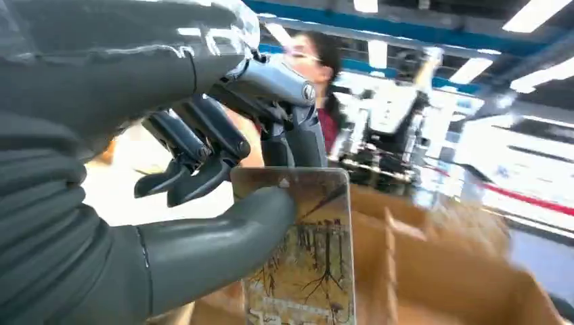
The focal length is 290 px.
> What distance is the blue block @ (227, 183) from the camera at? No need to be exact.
Not visible.
> What's the camera depth reading for the box @ (434, 270)? No need to be exact.
254 mm.
